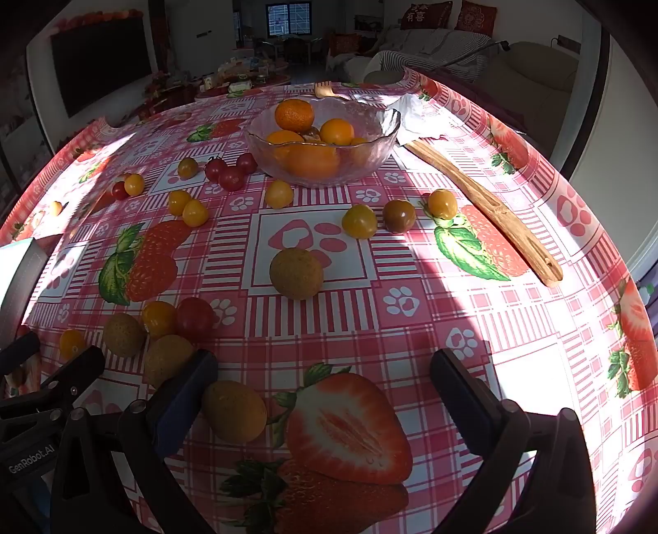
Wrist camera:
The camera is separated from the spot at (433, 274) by 141 millimetres.
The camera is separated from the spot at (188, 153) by 249 millimetres.
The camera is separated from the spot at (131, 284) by 139 millimetres.
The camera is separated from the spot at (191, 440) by 88 millimetres.
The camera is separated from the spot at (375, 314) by 127 millimetres.
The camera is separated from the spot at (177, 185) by 206 millimetres.
